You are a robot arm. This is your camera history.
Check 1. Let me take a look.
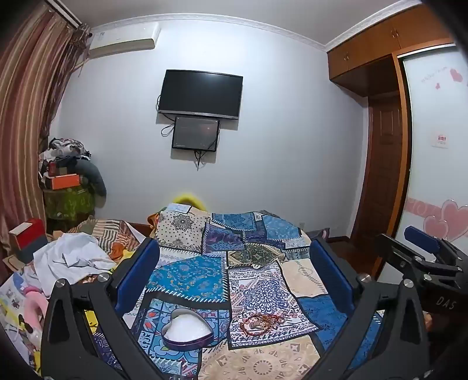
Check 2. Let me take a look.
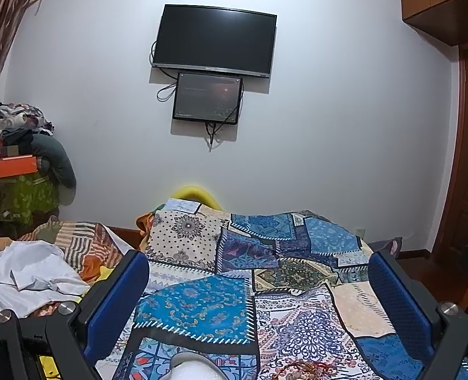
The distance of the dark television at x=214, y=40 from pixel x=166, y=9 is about 0.40m.
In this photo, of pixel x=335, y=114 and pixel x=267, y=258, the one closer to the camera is pixel x=267, y=258.
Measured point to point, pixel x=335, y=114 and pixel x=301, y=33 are 0.61m apart.
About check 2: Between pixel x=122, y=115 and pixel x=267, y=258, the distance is 1.29m.
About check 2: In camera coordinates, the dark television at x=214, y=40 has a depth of 1.40m.
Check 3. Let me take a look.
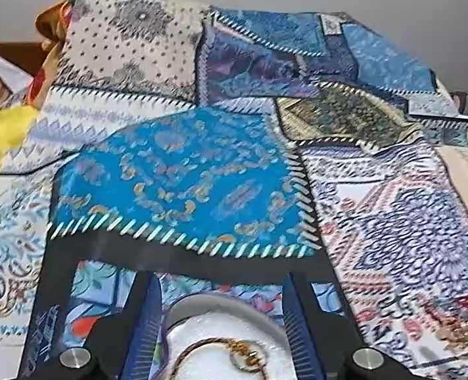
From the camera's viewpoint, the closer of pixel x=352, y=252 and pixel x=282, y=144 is pixel x=352, y=252.
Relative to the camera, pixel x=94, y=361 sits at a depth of 0.08m.
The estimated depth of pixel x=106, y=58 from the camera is 0.57m.
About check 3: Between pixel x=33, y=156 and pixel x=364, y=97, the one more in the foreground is pixel x=33, y=156.
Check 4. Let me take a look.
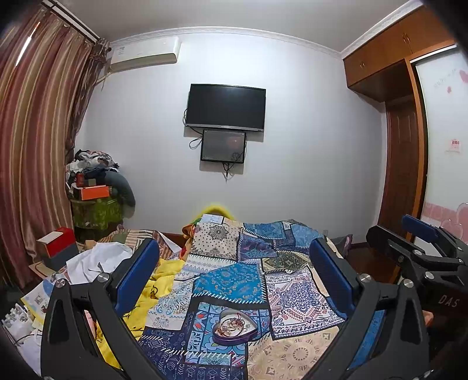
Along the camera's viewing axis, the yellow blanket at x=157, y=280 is 0.54m out.
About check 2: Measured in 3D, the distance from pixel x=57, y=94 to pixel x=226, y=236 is 1.59m.
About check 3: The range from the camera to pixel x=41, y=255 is 0.27m.
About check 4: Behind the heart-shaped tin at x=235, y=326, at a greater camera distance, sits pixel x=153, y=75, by 1.19m.
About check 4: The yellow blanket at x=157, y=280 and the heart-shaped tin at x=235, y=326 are 0.35m apart.
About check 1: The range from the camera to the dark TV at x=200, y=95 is 1.42m.
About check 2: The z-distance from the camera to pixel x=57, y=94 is 1.46m.
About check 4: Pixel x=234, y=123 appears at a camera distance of 1.56m.
